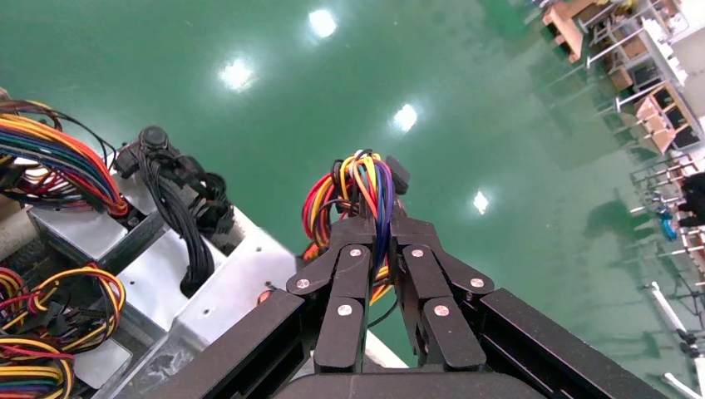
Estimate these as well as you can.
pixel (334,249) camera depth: 0.12 m
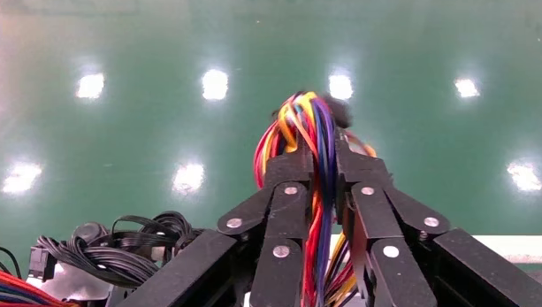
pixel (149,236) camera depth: 0.36 m
